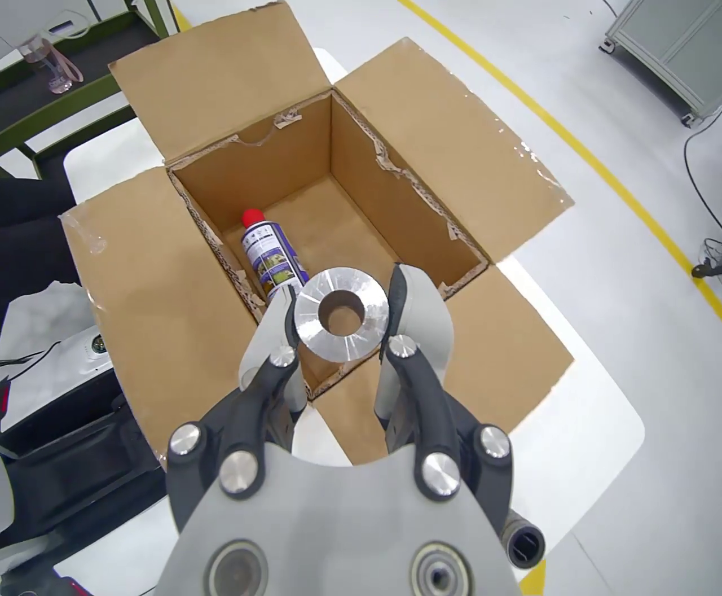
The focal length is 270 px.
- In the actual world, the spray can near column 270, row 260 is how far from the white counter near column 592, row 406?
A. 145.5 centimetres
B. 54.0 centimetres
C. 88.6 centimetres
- B.
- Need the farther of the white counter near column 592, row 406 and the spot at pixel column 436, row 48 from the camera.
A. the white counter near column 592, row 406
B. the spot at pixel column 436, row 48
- B.
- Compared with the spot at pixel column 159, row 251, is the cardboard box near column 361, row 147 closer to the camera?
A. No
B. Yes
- A.
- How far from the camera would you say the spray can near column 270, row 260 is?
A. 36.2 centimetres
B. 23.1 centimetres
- A.
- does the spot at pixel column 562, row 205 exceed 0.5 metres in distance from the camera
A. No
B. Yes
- A.
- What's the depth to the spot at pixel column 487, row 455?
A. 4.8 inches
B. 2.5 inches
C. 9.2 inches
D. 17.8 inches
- B.
